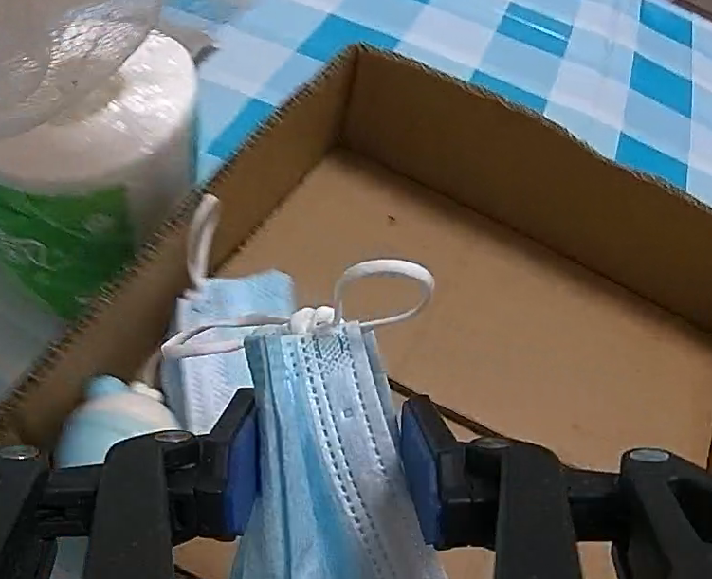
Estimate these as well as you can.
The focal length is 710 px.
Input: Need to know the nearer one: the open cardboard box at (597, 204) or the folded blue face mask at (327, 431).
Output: folded blue face mask
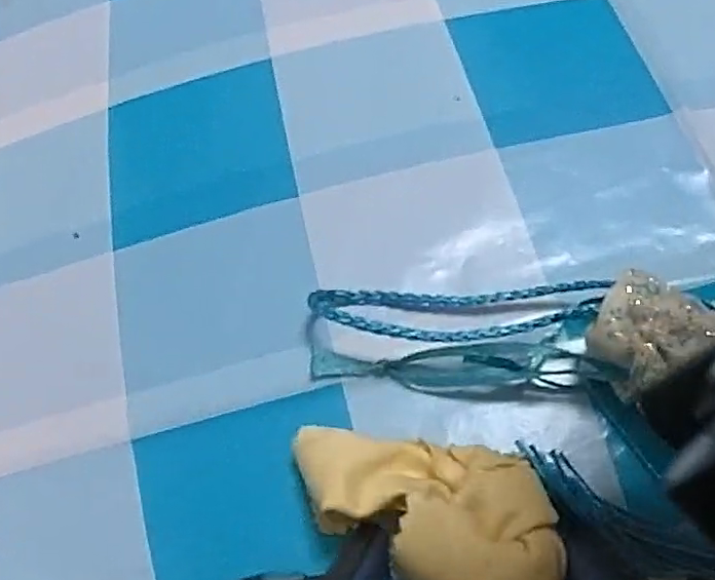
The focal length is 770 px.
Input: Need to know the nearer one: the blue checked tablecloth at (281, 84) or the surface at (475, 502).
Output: surface at (475, 502)
